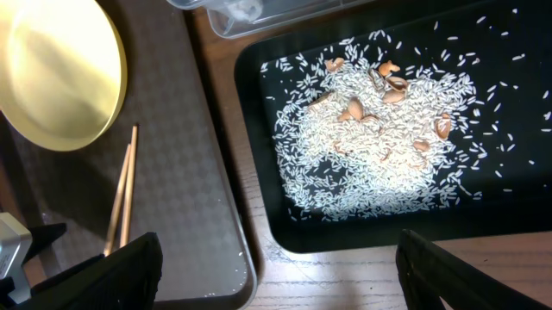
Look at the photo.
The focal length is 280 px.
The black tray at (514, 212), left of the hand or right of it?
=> Right
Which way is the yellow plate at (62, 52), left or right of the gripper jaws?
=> Left
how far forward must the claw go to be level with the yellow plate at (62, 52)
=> 10.3 in
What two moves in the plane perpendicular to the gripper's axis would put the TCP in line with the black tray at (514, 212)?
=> Right by 7.8 in, down by 2.7 in
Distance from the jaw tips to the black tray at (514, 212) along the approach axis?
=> 4.6 in
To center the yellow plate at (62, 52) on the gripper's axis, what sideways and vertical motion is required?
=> Left by 9.5 in, up by 1.8 in
